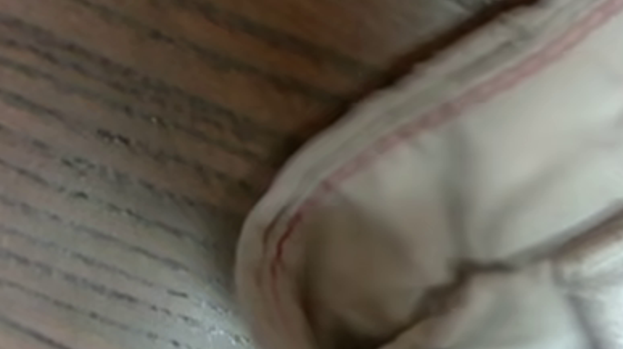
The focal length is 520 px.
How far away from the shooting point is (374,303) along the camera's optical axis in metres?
0.084

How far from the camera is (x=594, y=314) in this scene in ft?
0.267

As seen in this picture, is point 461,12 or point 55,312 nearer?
point 461,12

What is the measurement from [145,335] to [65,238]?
0.022 metres

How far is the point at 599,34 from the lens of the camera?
6.9 cm

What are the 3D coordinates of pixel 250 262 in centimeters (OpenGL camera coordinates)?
(-1.0, -1.4, -8.5)

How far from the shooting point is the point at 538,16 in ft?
0.229

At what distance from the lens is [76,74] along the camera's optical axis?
0.253ft

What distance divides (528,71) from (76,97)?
6.4cm

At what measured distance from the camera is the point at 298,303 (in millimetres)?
85

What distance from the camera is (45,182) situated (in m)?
0.084

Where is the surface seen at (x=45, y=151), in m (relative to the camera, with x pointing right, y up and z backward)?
(-0.039, 0.003, -0.082)

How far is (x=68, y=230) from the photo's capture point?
8.7 cm

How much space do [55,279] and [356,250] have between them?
51mm

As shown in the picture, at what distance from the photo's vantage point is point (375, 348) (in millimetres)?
86

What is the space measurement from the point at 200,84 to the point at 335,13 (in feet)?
0.071

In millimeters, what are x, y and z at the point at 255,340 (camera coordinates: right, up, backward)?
(-10, -30, -94)

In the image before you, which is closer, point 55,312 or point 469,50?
point 469,50

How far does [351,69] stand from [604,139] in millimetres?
38

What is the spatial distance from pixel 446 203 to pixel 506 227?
1.0 centimetres
